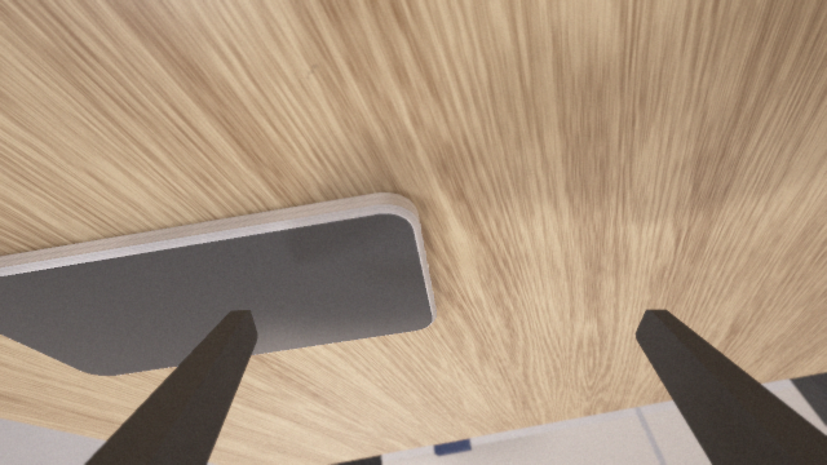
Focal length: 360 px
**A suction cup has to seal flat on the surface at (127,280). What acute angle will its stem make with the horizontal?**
90 degrees.

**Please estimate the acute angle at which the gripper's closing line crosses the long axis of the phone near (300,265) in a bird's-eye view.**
9 degrees.

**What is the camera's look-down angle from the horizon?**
42 degrees.

